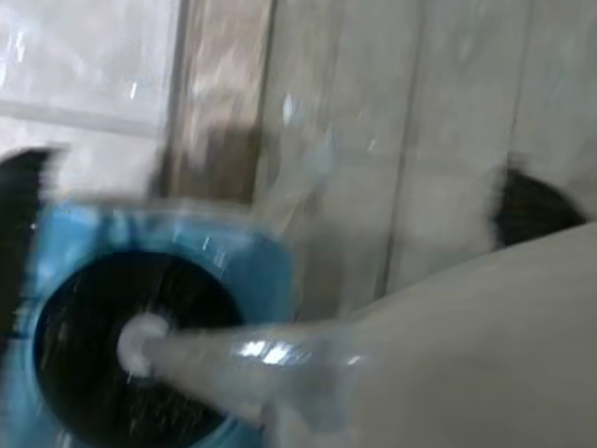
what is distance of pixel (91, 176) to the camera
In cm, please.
42.6 centimetres
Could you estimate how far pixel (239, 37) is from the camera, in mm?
411 millimetres
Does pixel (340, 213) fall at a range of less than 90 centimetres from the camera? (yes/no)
yes
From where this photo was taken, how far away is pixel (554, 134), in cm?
45.8 centimetres
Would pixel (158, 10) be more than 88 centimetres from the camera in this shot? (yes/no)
no
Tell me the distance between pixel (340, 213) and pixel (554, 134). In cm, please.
13.0 centimetres
